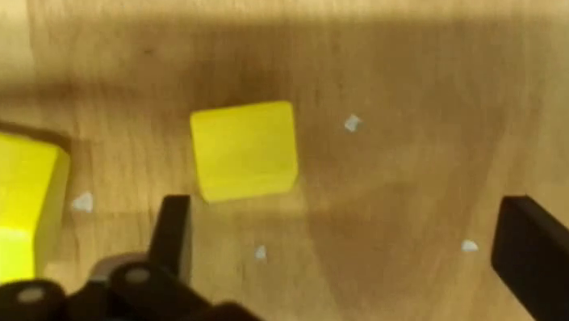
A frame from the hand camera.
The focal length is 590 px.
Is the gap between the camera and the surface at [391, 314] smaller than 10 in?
yes
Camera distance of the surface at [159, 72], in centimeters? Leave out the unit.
17.4
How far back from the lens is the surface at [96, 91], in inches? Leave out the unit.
6.8
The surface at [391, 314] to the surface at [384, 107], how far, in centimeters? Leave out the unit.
7.2
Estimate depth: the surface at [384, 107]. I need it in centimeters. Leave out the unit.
18.6
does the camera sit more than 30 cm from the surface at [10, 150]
no
